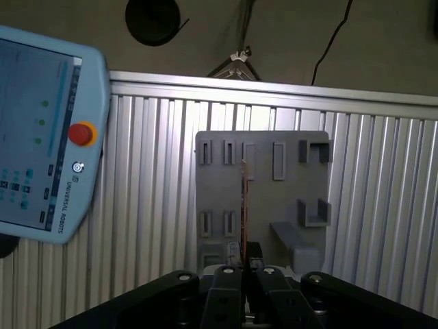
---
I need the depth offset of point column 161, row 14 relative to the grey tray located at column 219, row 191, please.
74.3 cm.
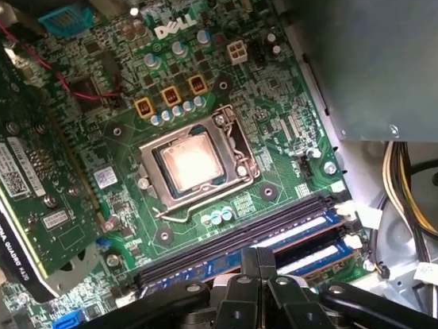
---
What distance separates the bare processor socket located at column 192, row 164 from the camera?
That's 20.1 cm.
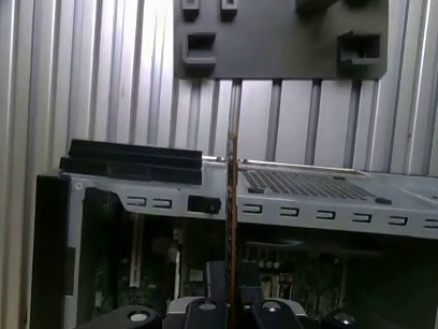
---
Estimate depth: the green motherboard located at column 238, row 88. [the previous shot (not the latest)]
20.2 cm, roughly.
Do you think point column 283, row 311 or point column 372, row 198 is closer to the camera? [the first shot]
Point column 283, row 311 is the nearer one.
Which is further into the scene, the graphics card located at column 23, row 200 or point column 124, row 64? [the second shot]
It's point column 124, row 64.
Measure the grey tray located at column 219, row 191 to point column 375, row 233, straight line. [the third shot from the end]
That's roughly 26.5 cm.
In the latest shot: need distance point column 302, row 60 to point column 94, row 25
Around 20.3 cm, point to point.
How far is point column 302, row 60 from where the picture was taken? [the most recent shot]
It's about 40.9 cm away.
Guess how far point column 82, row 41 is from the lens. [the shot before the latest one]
That's 20.2 cm.
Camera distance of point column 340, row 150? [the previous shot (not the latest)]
Depth: 21.3 cm.
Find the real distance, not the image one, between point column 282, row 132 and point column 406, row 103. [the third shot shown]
The distance is about 12.6 cm.
